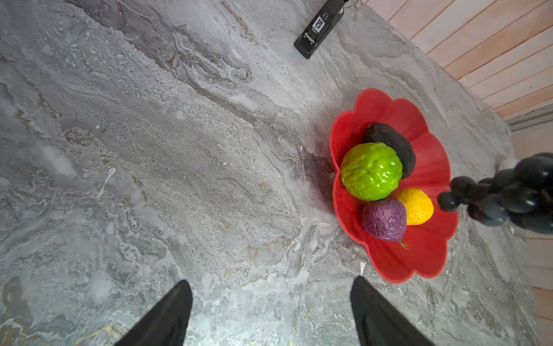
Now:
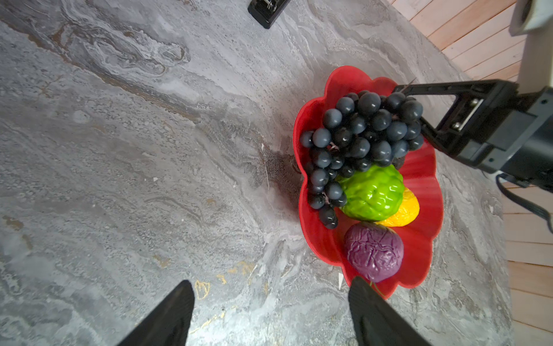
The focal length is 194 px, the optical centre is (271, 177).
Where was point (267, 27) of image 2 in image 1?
[307, 57]
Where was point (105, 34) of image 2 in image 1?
[198, 60]
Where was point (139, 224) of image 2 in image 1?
[212, 195]
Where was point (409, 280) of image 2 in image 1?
[425, 271]
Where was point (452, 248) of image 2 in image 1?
[470, 261]
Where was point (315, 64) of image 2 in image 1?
[344, 86]
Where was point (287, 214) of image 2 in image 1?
[319, 204]
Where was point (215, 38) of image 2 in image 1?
[270, 65]
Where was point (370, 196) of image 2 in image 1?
moved
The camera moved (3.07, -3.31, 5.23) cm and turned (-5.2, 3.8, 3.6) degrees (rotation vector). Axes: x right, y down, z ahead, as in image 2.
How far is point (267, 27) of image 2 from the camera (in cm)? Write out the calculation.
In image 1: (307, 57)
Lens distortion: small, but non-square pixels can throw off triangulation
Estimated depth ≈ 24.3 cm
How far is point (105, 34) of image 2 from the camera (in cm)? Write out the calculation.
In image 1: (198, 60)
Lens distortion: small, but non-square pixels can throw off triangulation
Estimated depth ≈ 17.0 cm
